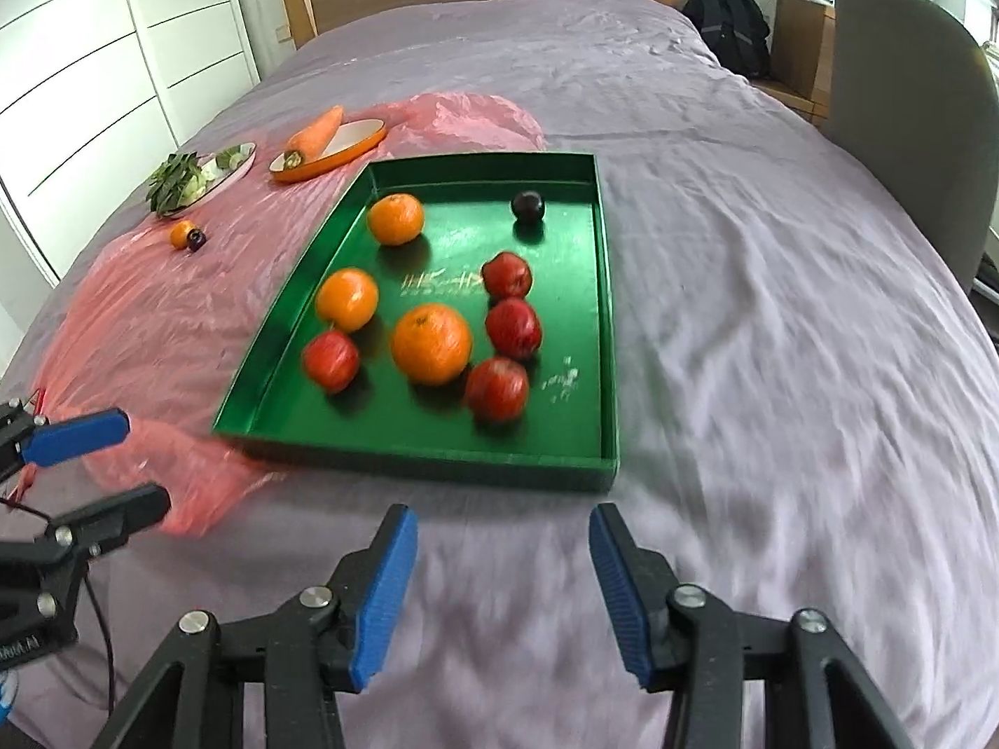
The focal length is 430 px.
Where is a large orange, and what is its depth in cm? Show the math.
Pixel: (431, 341)
Opposite edges: (403, 373), (461, 315)
Apparent size = √((461 − 403)² + (373 − 315)²) = 82 px
Real size ≈ 4.4 cm
Distance = focal length × real size / apparent size = 430 × 4.4 / 82 = 23.1 cm
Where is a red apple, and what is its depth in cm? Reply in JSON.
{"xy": [330, 360], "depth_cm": 23.0}
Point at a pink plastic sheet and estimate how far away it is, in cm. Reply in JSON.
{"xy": [155, 335], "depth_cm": 30.6}
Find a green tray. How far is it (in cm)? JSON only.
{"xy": [384, 423], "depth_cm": 23.3}
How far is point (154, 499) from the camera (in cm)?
11.9
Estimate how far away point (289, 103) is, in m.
0.719
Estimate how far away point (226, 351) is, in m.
0.276
